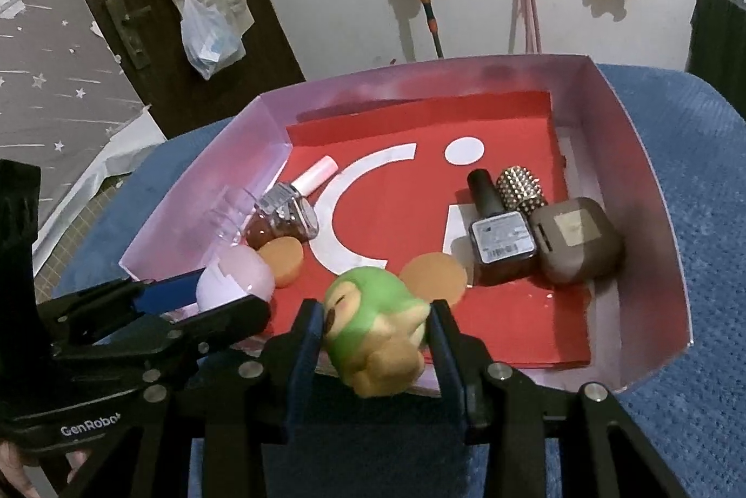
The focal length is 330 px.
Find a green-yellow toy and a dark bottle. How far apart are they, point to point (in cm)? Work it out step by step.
Green-yellow toy: at (373, 323), depth ~ 10.1 cm
Dark bottle: at (503, 240), depth ~ 16.6 cm
Difference across the image ~ 7.2 cm
Depth difference = 16.6 - 10.1 = 6.5 cm
Straight-line distance = sqrt(difference across the image**2 + depth difference**2) = sqrt(7.2**2 + 6.5**2) = 9.7 cm
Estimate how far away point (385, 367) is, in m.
0.097
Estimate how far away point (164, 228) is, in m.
0.229
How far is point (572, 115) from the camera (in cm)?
22.8
